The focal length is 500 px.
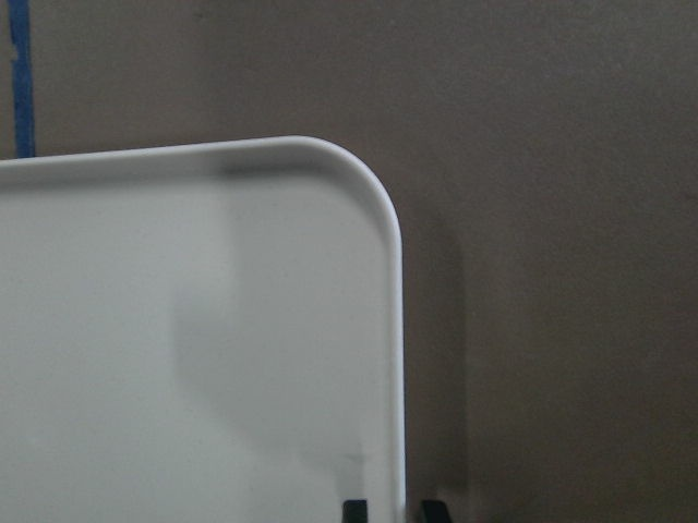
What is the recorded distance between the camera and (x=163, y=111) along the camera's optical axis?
185 millimetres

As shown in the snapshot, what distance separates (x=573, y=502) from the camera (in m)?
0.151

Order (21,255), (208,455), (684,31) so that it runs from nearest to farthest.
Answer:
(684,31), (208,455), (21,255)

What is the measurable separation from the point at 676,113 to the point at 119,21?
0.191 metres

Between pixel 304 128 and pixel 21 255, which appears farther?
pixel 21 255

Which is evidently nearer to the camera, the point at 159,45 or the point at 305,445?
the point at 305,445

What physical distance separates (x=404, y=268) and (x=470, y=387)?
1.68 inches

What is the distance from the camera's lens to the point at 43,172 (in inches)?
7.42

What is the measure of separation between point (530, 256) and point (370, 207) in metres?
0.052

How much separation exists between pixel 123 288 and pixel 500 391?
136mm

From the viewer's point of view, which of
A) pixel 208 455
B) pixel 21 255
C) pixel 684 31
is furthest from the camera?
pixel 21 255

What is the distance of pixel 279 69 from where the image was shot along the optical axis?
172 millimetres

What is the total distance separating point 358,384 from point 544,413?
5.8cm

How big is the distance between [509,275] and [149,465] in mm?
141

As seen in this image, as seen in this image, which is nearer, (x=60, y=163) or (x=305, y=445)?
(x=305, y=445)

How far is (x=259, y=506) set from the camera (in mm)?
168

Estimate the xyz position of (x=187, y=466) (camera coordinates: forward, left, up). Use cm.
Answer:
(17.6, 5.7, -7.3)

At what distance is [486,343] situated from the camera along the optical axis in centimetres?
15.6

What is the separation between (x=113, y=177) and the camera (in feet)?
0.603

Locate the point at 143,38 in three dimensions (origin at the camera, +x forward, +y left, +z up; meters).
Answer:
(0.187, 0.076, 0.082)

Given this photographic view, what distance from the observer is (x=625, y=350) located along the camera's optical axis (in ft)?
0.478

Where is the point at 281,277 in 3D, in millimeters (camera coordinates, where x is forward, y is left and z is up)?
(169, 23, -6)

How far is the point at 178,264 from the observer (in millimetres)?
179
